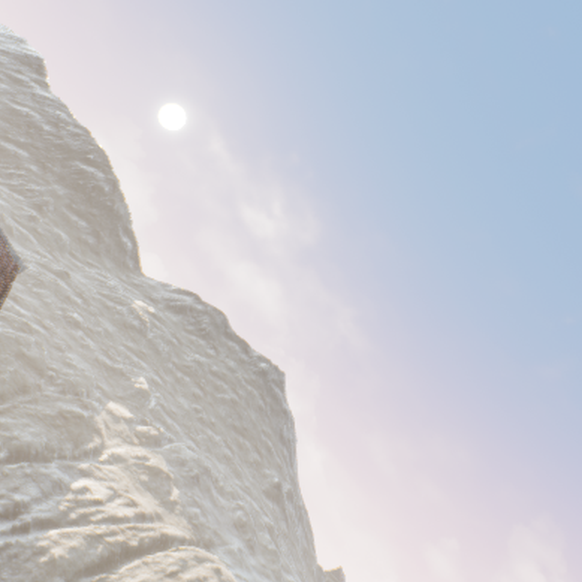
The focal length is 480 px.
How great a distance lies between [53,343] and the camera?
62.9 meters

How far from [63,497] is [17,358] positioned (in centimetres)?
1636

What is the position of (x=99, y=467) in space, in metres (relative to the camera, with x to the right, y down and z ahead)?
(-17.74, 16.09, 51.56)

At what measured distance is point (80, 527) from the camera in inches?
1678

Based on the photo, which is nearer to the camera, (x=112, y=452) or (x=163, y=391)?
(x=112, y=452)

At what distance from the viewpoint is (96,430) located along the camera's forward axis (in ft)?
184

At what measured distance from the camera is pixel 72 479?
46.4 meters

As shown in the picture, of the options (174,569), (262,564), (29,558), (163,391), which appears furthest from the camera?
(163,391)

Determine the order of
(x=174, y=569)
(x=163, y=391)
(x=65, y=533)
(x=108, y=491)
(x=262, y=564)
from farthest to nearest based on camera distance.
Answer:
(x=163, y=391)
(x=262, y=564)
(x=108, y=491)
(x=174, y=569)
(x=65, y=533)

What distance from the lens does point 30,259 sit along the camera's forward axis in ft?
257

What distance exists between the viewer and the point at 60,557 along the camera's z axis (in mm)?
38379

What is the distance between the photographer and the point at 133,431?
212ft

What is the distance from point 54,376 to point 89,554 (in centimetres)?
2211

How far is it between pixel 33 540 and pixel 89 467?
1221 cm

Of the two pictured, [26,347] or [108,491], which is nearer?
[108,491]

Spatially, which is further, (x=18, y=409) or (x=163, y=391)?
(x=163, y=391)

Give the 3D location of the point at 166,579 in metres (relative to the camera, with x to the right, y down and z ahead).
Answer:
(-9.46, 22.60, 44.07)

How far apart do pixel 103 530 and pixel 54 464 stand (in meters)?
7.15

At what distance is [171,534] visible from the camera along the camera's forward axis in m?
50.9

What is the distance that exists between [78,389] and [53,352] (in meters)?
5.62

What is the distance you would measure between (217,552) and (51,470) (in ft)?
70.3

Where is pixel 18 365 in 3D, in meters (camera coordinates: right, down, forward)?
(-26.23, 6.51, 52.51)

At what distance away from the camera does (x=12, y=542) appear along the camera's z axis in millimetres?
36406
